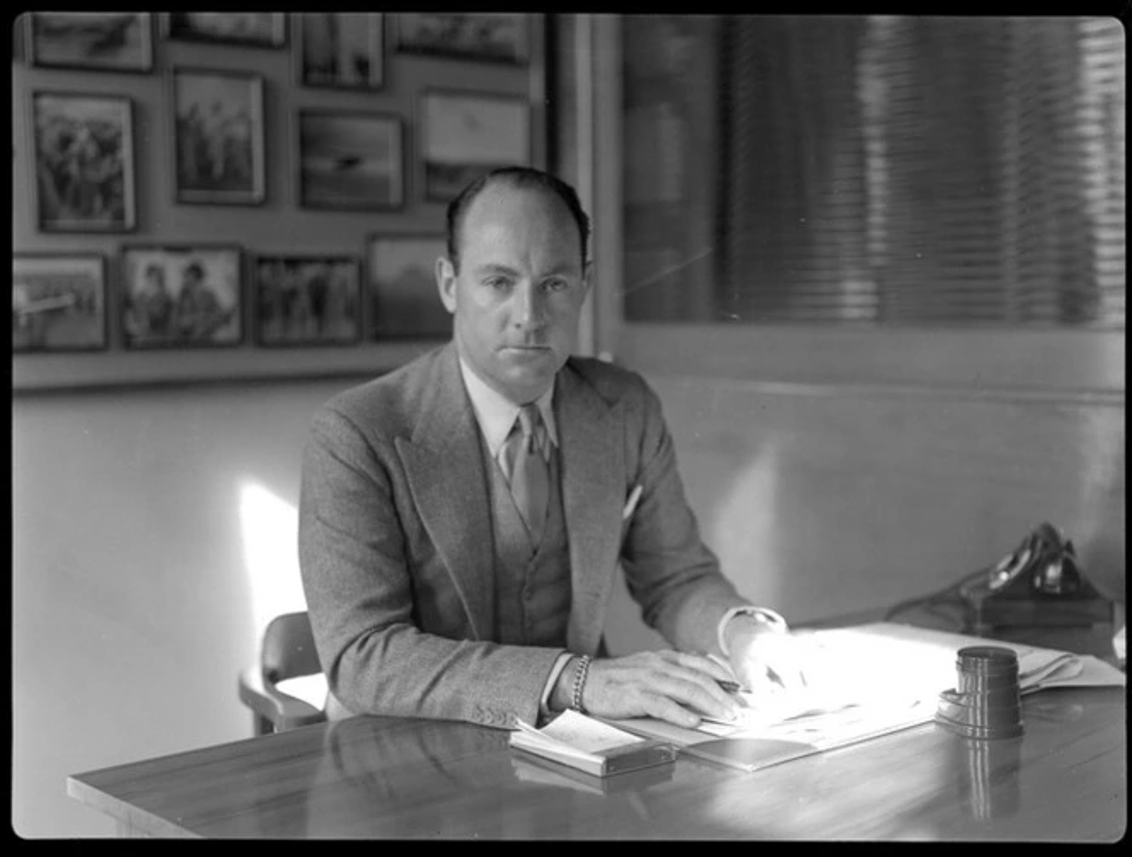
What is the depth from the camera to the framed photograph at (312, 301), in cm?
362.5
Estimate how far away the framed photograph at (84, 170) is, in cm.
324.2
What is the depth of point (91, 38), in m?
3.217
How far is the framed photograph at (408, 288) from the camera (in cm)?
383.8
